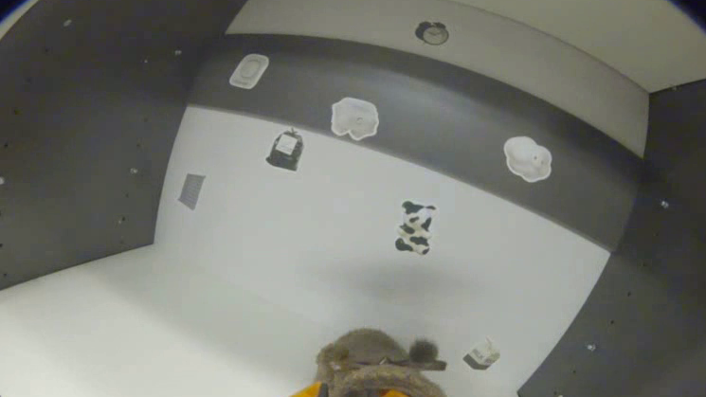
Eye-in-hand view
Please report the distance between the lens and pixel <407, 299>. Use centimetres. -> 26.8 centimeters
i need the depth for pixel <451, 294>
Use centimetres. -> 25.9 centimeters
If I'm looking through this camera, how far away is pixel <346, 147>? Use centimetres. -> 27.7 centimeters
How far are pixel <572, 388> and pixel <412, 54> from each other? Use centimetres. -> 37.4 centimeters
